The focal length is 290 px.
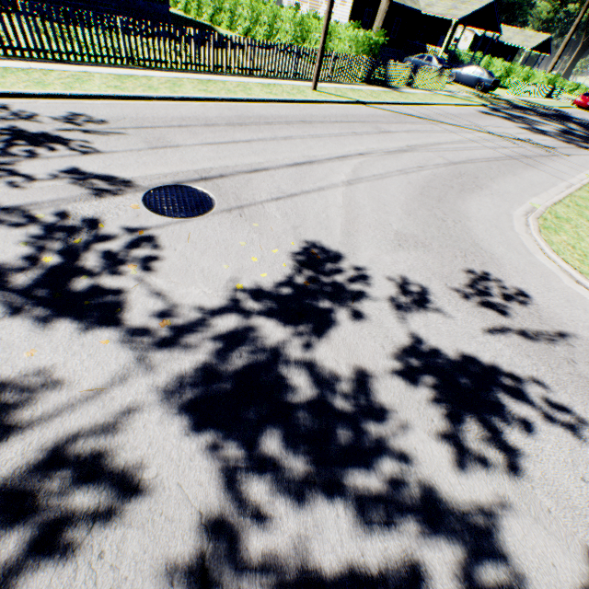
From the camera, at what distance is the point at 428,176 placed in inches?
320

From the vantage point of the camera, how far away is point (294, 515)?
2.19 m

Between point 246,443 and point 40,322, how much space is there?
2.36 m

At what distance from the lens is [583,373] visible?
385 cm

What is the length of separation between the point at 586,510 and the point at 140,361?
4283 mm

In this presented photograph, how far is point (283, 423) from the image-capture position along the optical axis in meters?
2.65

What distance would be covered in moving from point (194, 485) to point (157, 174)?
5.18 metres

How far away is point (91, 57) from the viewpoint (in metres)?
9.61

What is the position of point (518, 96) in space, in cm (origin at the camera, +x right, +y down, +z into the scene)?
(2396, -2120, 3148)

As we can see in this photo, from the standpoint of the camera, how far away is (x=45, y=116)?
6.31 meters

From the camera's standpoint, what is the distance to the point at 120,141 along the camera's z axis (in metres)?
6.11

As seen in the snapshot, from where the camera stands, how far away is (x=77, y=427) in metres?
2.33

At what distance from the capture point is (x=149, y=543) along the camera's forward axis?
1.94 meters

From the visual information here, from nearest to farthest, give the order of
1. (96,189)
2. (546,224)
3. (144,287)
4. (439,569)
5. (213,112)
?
(439,569), (144,287), (96,189), (546,224), (213,112)

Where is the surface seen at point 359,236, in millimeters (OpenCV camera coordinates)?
(1145, -1032, 5199)

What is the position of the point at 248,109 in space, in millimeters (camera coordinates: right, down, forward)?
(-1470, -5952, 9500)

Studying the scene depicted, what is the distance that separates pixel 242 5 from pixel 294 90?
1678 cm

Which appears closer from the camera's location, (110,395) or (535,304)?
(110,395)

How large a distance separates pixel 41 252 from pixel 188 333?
216 cm

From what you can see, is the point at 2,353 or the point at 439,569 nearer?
the point at 439,569

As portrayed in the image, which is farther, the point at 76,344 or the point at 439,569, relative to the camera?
the point at 76,344

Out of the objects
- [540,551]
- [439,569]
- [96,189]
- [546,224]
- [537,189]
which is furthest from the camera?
[537,189]

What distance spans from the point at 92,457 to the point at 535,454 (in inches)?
157
